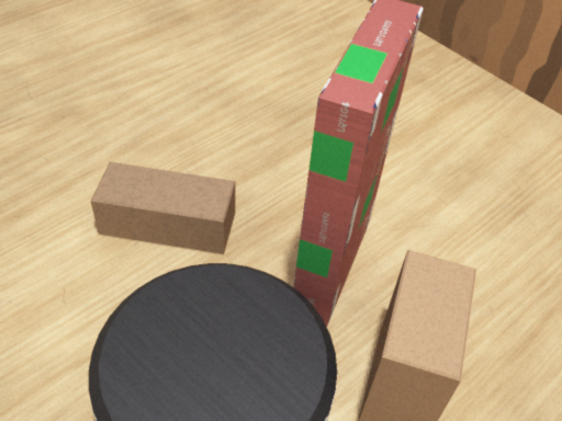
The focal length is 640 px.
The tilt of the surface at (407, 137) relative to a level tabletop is 0 deg.
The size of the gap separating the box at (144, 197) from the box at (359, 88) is 3.9 cm.
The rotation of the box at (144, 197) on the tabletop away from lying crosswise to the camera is 9 deg.
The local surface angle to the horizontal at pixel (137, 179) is 0 deg.
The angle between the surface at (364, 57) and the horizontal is 0 deg.
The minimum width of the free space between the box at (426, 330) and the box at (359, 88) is 2.1 cm.
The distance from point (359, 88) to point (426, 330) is 8.0 cm.
